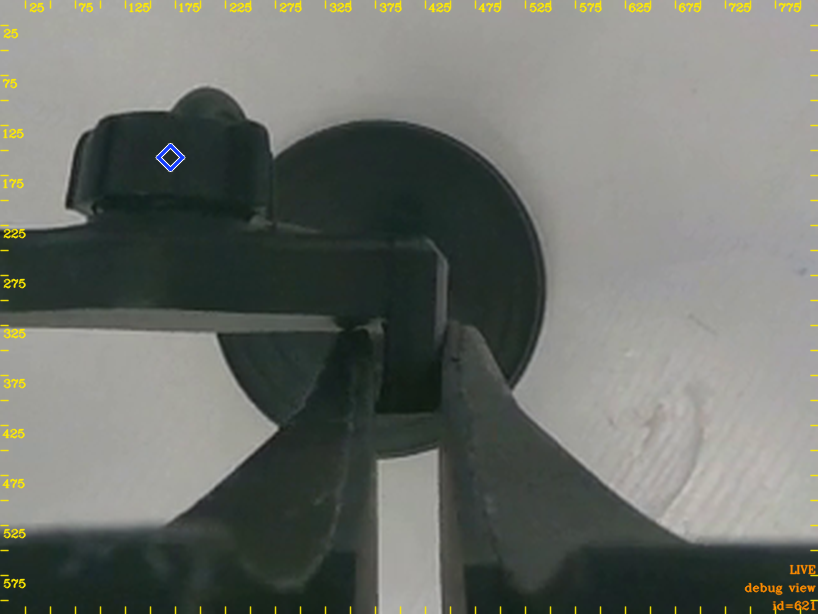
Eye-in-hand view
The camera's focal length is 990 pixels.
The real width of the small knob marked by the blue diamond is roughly 0.6 in.
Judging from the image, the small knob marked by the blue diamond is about 1.1 in long.
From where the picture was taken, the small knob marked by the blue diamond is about 5.4 in away.
